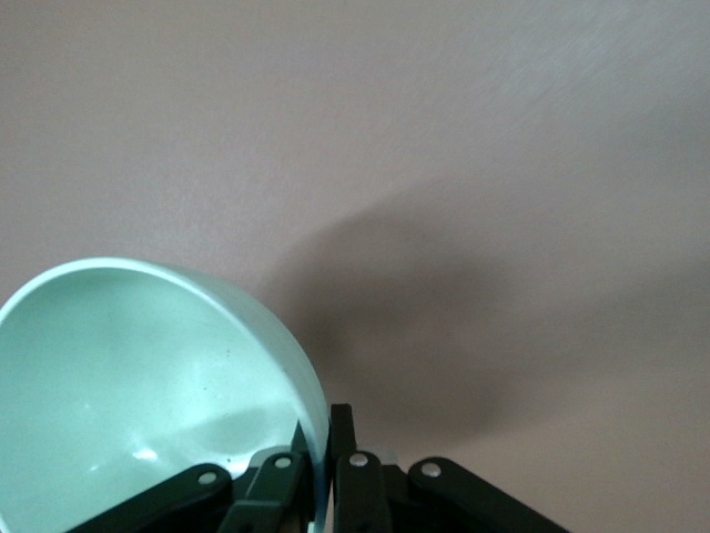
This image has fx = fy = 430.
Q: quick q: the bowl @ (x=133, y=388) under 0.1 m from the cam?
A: No.
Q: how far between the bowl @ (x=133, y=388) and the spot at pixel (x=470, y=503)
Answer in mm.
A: It comes to 151 mm.
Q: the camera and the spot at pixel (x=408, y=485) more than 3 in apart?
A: Yes.
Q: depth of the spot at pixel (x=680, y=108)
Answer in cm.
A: Somewhere near 18.4 cm.
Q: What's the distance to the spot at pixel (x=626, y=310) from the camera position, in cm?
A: The depth is 20.5 cm.
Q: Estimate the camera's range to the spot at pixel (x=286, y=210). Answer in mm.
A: Approximately 234 mm.
